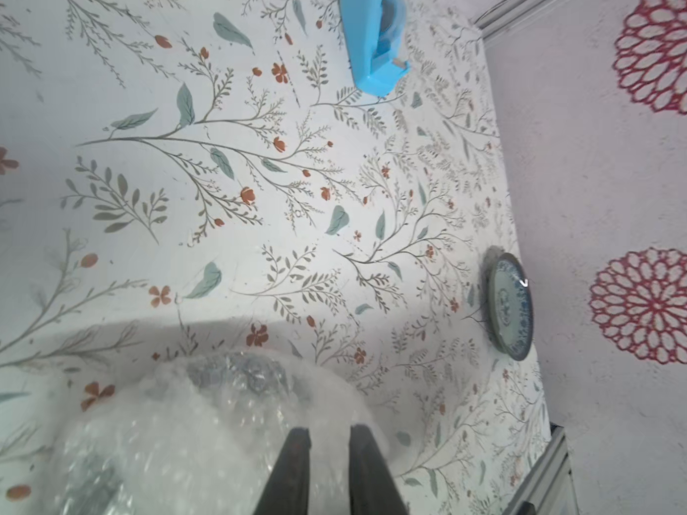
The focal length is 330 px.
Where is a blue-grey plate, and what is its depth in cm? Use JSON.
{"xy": [507, 285], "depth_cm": 49.7}
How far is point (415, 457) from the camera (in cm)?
32.0
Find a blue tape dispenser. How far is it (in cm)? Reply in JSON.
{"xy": [372, 4], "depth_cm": 31.4}
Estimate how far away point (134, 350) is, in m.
0.178
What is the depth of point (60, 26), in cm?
17.5
